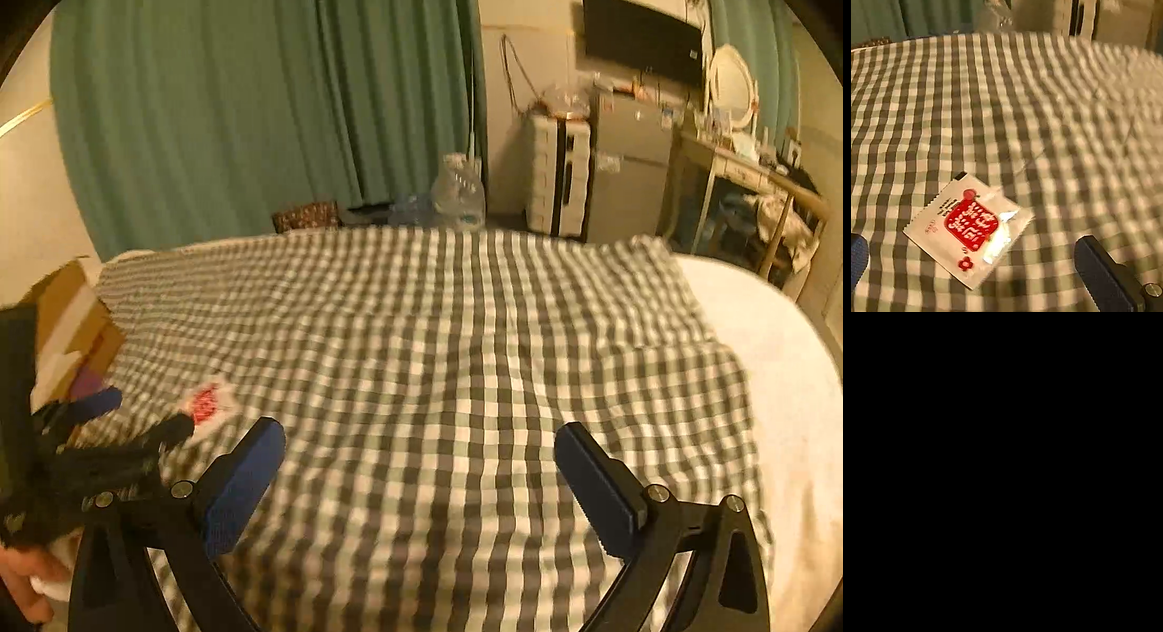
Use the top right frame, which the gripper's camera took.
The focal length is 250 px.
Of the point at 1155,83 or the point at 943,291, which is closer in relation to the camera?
the point at 943,291

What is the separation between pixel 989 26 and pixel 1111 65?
114.1cm

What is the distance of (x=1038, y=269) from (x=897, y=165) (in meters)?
0.13

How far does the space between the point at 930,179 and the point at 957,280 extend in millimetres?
77

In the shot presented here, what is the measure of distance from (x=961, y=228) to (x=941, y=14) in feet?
6.35

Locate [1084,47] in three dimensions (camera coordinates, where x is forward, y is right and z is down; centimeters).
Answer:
(31.4, 11.1, -14.8)

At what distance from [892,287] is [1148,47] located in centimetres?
217.9

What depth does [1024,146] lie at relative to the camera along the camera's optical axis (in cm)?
20.0

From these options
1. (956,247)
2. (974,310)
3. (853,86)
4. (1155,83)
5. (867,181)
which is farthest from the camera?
(1155,83)

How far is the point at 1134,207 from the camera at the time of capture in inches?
6.51

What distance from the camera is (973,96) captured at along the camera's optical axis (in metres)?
0.24

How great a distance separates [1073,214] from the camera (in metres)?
0.16

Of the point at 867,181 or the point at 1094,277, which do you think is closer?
the point at 1094,277

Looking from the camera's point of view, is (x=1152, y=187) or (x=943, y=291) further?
(x=1152, y=187)

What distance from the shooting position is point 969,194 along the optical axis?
0.558 feet

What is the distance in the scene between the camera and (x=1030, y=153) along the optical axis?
196mm

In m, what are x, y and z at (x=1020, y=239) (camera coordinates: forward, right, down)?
(0.152, 0.009, 0.052)

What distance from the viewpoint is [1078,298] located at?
0.421 feet

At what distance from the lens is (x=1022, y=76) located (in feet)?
0.86

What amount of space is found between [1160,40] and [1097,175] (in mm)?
1986

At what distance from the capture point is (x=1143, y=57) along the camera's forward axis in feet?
1.06

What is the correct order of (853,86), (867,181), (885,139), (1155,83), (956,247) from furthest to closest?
1. (1155,83)
2. (853,86)
3. (885,139)
4. (867,181)
5. (956,247)

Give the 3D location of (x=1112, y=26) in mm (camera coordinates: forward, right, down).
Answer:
(1323, 685, -801)
